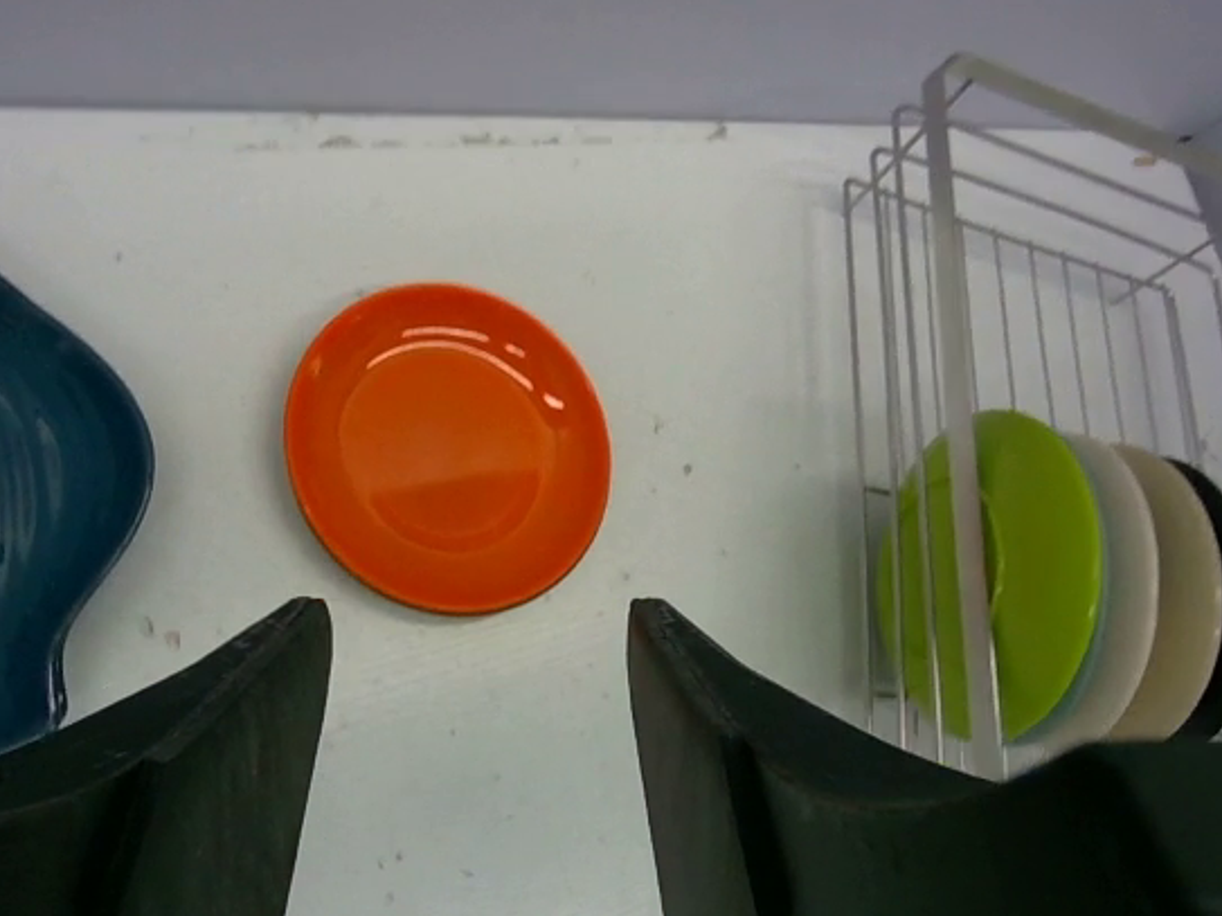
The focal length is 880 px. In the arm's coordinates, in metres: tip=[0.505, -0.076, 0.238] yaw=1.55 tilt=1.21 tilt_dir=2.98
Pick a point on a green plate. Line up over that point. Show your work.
Green plate: at (1040, 514)
Going straight down, the gripper lands at: (300, 721)
Error right in the picture ≈ 0.270 m
Error up in the picture ≈ 0.077 m
Picture right, in the arm's axes = (cos(yaw), sin(yaw)) = (cos(1.55), sin(1.55)) = (0.021, 1.000)
Picture up, in the arm's axes = (-sin(yaw), cos(yaw)) = (-1.000, 0.021)
Move = error right × picture right + error up × picture up = 0.270 × (0.021, 1.000) + 0.077 × (-1.000, 0.021) = (-0.071, 0.272) m
New position = tip + move = (0.505, -0.076) + (-0.071, 0.272) = (0.434, 0.196) m
Length of the move = √((-0.071)² + 0.272²) = 0.281 m
Lined up to begin with (within 0.02 m)? 0.281 ≥ 0.02, so no
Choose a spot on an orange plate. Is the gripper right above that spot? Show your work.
Orange plate: at (446, 435)
Going straight down, the gripper lands at: (300, 721)
Error right in the picture ≈ 0.056 m
Error up in the picture ≈ 0.128 m
Picture right, in the arm's axes = (cos(yaw), sin(yaw)) = (cos(1.55), sin(1.55)) = (0.021, 1.000)
Picture up, in the arm's axes = (-sin(yaw), cos(yaw)) = (-1.000, 0.021)
Move = error right × picture right + error up × picture up = 0.056 × (0.021, 1.000) + 0.128 × (-1.000, 0.021) = (-0.127, 0.059) m
New position = tip + move = (0.505, -0.076) + (-0.127, 0.059) = (0.378, -0.017) m
Length of the move = √((-0.127)² + 0.059²) = 0.140 m
Lined up (within 0.02 m)? 0.140 ≥ 0.02, so no
